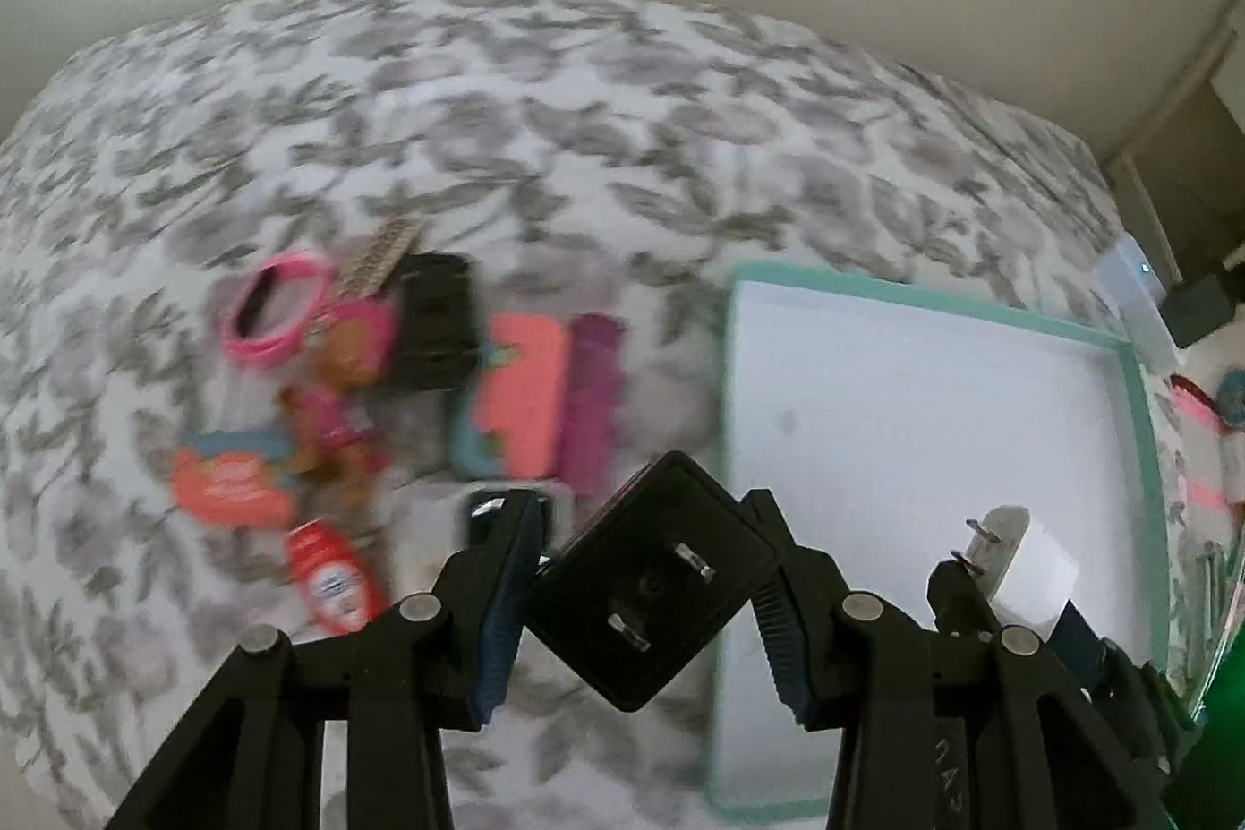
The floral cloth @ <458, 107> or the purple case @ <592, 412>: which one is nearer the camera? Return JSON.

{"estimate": "purple case"}

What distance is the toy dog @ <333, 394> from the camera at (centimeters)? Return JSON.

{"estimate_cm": 19.8}

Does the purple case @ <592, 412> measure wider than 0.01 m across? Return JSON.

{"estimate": true}

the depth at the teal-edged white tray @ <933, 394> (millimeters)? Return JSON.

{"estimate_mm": 254}

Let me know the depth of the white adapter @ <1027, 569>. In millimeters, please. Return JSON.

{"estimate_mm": 141}

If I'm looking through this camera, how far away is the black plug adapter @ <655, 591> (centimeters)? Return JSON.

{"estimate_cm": 9.1}

